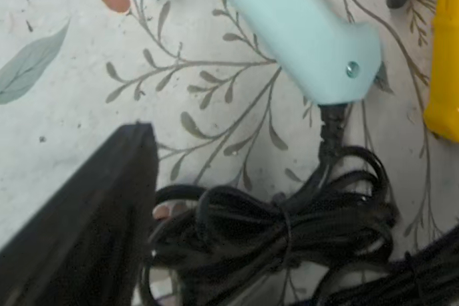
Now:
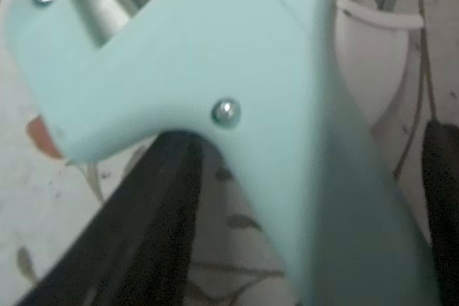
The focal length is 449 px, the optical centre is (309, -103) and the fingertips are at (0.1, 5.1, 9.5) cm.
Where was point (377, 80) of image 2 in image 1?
out of view
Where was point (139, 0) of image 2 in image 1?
out of view
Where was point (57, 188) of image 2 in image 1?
[123, 28]
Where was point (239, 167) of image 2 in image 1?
out of view
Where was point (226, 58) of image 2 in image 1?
out of view
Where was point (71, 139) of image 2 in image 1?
out of view
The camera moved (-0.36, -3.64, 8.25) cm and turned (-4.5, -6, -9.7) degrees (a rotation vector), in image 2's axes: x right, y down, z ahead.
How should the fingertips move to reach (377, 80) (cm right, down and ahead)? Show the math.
In image 1: out of view, so can't triangulate
Depth ~ 10.1 cm
Right of the camera ~ 1.5 cm
Down from the camera ~ 3.8 cm
Offset = (right, down, depth) - fingertips = (1.5, 3.8, 10.1) - (0.1, 5.1, 9.5) = (1.4, -1.3, 0.6) cm
Would the fingertips close on that exact spot? maybe
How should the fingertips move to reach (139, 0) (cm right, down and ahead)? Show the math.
In image 1: out of view, so can't triangulate
Depth ~ 8.8 cm
Right of the camera = (x - centre x) * depth / focal length = (139 - 309) * 8.8 / 449 = -3.3 cm
Down from the camera = (y - centre y) * depth / focal length = (0 - (-103)) * 8.8 / 449 = 2.0 cm
Offset = (right, down, depth) - fingertips = (-3.3, 2.0, 8.8) - (0.1, 5.1, 9.5) = (-3.4, -3.1, -0.7) cm
Would the fingertips close on that exact spot? no
